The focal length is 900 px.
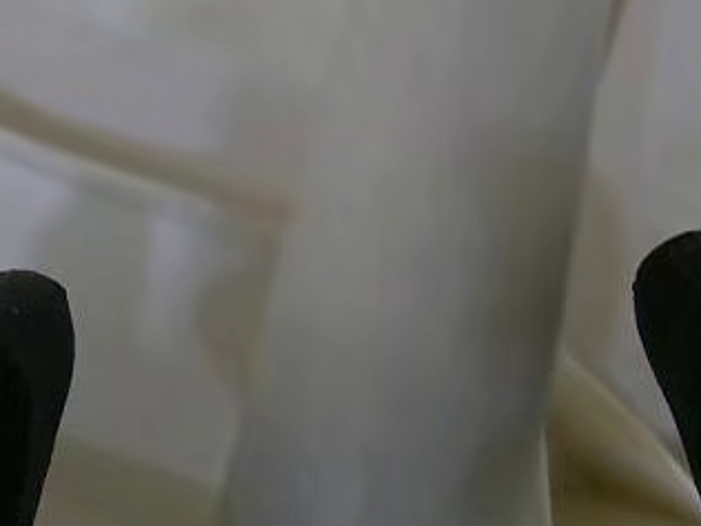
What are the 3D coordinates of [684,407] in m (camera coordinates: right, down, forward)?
(0.033, 0.014, 0.093)

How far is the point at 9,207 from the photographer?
141 millimetres

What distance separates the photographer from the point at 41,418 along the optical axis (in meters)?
0.089

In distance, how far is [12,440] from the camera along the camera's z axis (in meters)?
0.081

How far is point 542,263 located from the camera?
111mm

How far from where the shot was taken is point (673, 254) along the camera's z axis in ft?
0.323

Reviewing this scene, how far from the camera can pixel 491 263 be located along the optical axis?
0.355 ft

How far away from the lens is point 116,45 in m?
0.149

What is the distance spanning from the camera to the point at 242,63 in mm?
154

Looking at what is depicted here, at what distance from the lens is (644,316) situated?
10.3 cm
